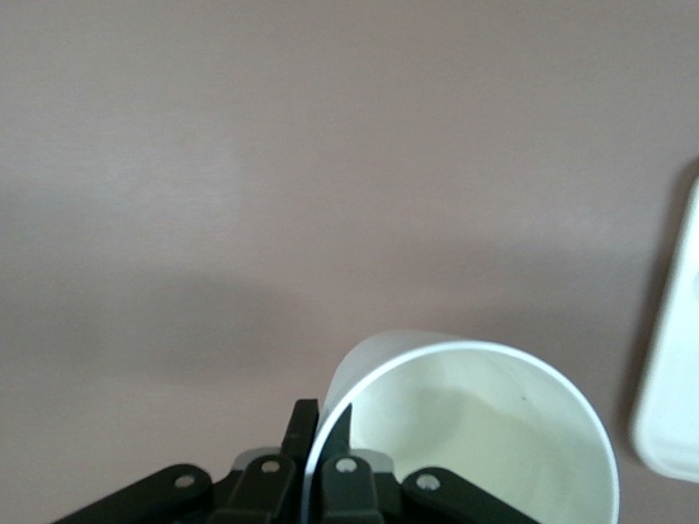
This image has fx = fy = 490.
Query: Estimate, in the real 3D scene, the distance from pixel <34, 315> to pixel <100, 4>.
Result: 8.1 inches
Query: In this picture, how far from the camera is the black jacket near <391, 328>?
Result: Not in frame
